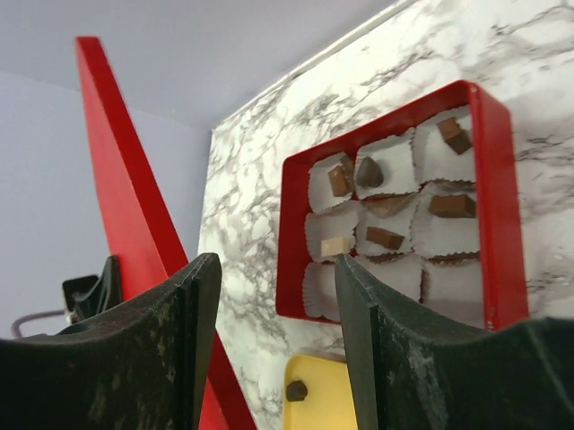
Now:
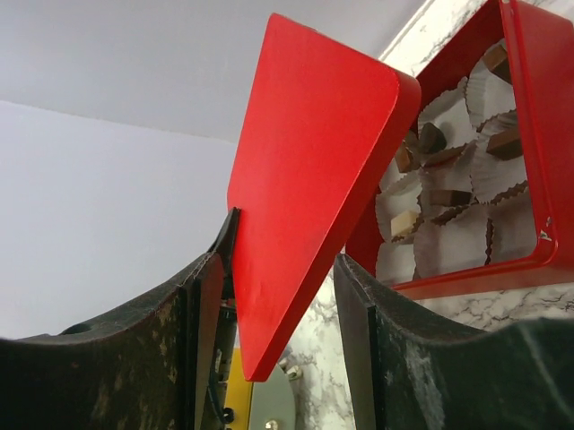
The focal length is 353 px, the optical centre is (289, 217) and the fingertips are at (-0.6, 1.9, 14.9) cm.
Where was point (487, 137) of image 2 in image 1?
[429, 194]
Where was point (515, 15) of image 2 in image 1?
[479, 105]
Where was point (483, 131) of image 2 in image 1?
[426, 187]
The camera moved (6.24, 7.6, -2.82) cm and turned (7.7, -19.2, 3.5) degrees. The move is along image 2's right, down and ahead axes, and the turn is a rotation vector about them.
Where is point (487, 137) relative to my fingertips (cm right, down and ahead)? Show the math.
Same point in image 1: (429, 194)
Lens distortion: small
Corrected for the turn = (429, 194) rotated by (-7.7, 19.2, -3.5) degrees = (593, 228)
Parallax in x = 593 - 487 = 106 px
Pixels from centre = 593 - 289 = 304 px
Depth = (focal length * move right - pixels from centre * move ahead) / parallax = (353 * 6.24 - 304 * (-2.82)) / 106 = (2202.72 - (-857.28)) / 106 = 3060 / 106 = 28.9 cm
Right of the camera: about 16.4 cm
Down from the camera: about -6.6 cm
Offset = (right, down, depth) - fingertips = (16.4, -6.6, 28.9) - (-0.6, 1.9, 14.9) = (17.0, -8.5, 14.0) cm
Would closing now pinch that exact spot? no
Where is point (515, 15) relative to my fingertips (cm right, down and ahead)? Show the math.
Same point in image 1: (479, 105)
Lens distortion: small
Corrected for the turn = (479, 105) rotated by (-7.7, 19.2, -3.5) degrees = (651, 113)
Parallax in x = 651 - 515 = 136 px
Pixels from centre = 651 - 289 = 362 px
Depth = (focal length * move right - pixels from centre * move ahead) / parallax = (353 * 6.24 - 362 * (-2.82)) / 136 = (2202.72 - (-1020.84)) / 136 = 3223.56 / 136 = 23.7 cm
Right of the camera: about 15.4 cm
Down from the camera: about -13.8 cm
Offset = (right, down, depth) - fingertips = (15.4, -13.8, 23.7) - (-0.6, 1.9, 14.9) = (16.0, -15.7, 8.8) cm
Would closing now pinch that exact spot? no
